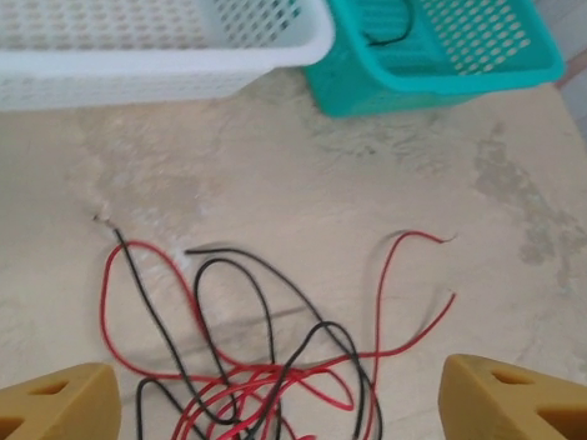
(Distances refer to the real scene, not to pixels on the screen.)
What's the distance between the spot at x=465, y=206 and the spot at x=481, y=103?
about 15.5cm
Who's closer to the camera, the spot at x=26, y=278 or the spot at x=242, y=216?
the spot at x=26, y=278
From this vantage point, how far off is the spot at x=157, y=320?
about 31.6cm
